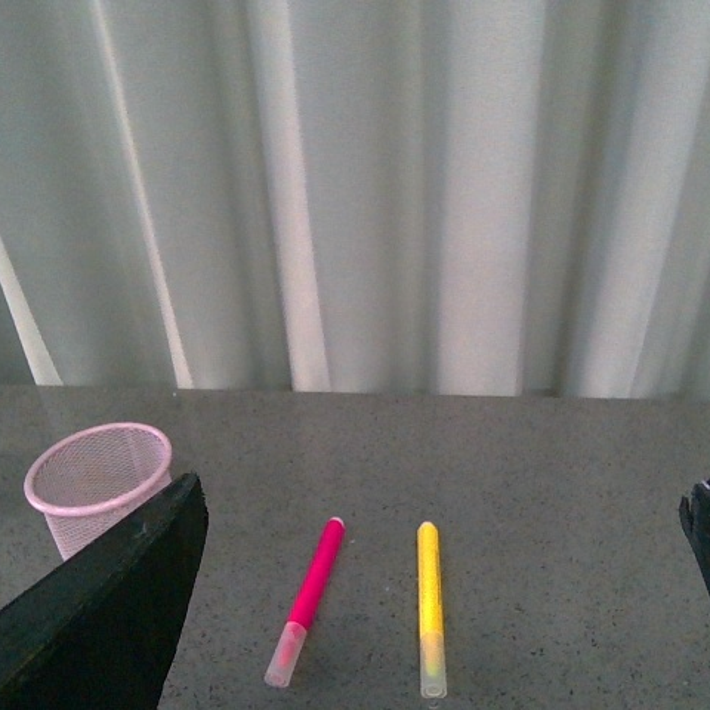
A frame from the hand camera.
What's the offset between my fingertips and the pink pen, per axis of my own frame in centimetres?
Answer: 6.4cm to the left, 27.1cm down and 18.8cm forward in the gripper frame.
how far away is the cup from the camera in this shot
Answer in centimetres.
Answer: About 44.5cm from the camera.
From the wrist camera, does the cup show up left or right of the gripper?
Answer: I'd say left.
